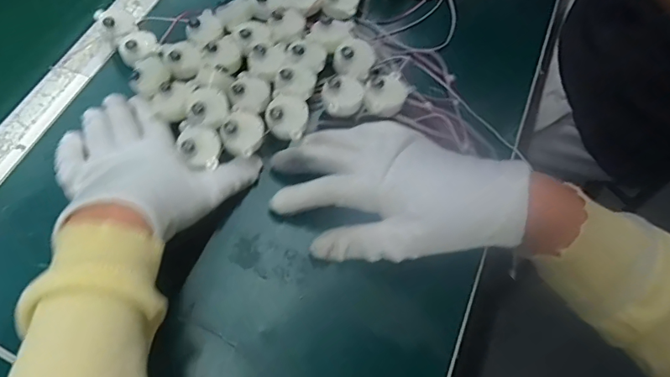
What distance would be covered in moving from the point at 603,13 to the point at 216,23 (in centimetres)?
53.3

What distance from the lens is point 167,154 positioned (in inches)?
12.63

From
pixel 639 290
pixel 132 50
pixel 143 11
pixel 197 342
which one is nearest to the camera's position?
pixel 197 342

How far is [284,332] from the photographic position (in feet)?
1.01

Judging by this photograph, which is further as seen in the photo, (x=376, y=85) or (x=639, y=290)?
(x=376, y=85)

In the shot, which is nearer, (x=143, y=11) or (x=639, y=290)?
(x=639, y=290)

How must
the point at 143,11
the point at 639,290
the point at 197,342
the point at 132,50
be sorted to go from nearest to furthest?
the point at 197,342 < the point at 639,290 < the point at 132,50 < the point at 143,11

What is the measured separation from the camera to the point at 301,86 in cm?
37.2

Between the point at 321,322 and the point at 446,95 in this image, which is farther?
the point at 446,95

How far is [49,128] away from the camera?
0.36m

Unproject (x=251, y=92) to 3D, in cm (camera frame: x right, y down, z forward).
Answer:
(-6.7, -7.4, 36.6)

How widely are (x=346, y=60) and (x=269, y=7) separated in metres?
0.09

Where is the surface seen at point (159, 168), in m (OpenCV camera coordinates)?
(-0.117, -0.013, 0.297)

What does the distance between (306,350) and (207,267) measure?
0.288 feet

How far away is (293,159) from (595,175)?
1.741 feet

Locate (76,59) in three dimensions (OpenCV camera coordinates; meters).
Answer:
(-0.236, -0.118, 0.399)

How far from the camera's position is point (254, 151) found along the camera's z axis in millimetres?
347

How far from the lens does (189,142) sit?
1.086 ft

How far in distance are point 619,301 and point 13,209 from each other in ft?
1.38

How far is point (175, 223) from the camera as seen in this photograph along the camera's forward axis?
0.925 feet

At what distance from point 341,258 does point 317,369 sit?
7.3 centimetres

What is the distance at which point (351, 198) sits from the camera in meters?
0.33

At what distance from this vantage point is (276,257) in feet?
1.08
